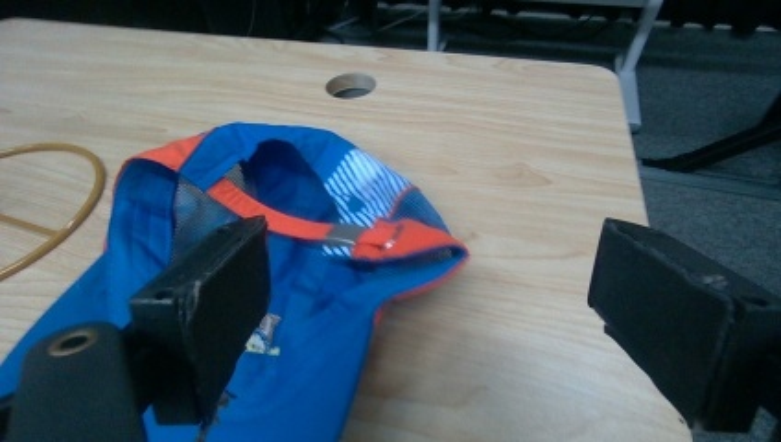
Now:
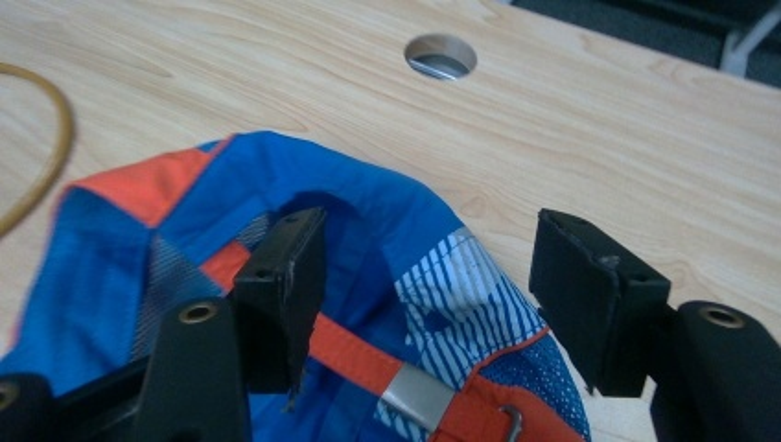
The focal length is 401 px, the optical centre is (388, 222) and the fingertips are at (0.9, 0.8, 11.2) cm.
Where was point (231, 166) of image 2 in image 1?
[216, 139]
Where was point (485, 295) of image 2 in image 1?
[375, 175]
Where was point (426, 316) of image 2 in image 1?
[347, 199]
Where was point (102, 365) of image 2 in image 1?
[156, 259]
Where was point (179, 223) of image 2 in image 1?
[192, 167]
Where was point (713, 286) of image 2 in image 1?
[542, 172]
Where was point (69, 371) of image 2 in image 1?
[138, 265]
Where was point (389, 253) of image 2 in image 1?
[318, 169]
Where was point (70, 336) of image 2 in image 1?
[135, 245]
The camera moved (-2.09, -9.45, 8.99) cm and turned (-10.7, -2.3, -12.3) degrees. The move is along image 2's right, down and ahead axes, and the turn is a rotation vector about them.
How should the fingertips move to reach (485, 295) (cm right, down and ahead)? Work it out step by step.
In image 1: (375, 175)
Lens distortion: small
With the camera's turn undone = (375, 175) rotated by (10.7, 2.3, 12.3) degrees = (410, 97)
Parallax in y = 97 − 295 = -198 px
Pixels from centre = 97 − 222 = -125 px
Depth = (focal length × move down − pixels from centre × move ahead) / parallax = (401 × (-9.45) − (-125) × 8.99) / (-198) = (-3789.45 − (-1123.75)) / (-198) = -2665.7 / (-198) = 13.5 cm
Right of the camera = (x − centre x) × depth / focal length = (485 − 388) × 13.5 / 401 = 3.3 cm
Down from the camera = (y − centre y) × depth / focal length = (295 − 222) × 13.5 / 401 = 2.5 cm
From the fingertips = (right, down, depth) − fingertips = (3.3, 2.5, 13.5) − (0.9, 0.8, 11.2) = (2.4, 1.7, 2.3) cm
If I closed now, would that point be between the fingertips? no
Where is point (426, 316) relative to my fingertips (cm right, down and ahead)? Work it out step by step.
In image 1: (347, 199)
Lens distortion: small
With the camera's turn undone = (347, 199) rotated by (10.7, 2.3, 12.3) degrees = (376, 116)
Parallax in y = 116 − 316 = -200 px
Pixels from centre = 116 − 222 = -106 px
Depth = (focal length × move down − pixels from centre × move ahead) / parallax = (401 × (-9.45) − (-106) × 8.99) / (-200) = (-3789.45 − (-952.94)) / (-200) = -2836.51 / (-200) = 14.2 cm
Right of the camera = (x − centre x) × depth / focal length = (426 − 388) × 14.2 / 401 = 1.3 cm
Down from the camera = (y − centre y) × depth / focal length = (316 − 222) × 14.2 / 401 = 3.3 cm
From the fingertips = (right, down, depth) − fingertips = (1.3, 3.3, 14.2) − (0.9, 0.8, 11.2) = (0.4, 2.5, 3.0) cm
If I closed now, would that point be between the fingertips? no
